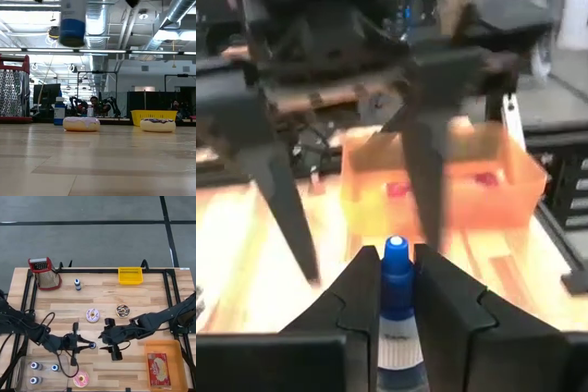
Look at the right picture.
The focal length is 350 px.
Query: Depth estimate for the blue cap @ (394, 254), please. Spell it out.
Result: ninety-eight millimetres
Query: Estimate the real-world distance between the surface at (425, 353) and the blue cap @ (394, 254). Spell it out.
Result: twenty-six millimetres
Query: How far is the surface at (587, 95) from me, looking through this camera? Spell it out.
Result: three thousand two hundred eighty-five millimetres
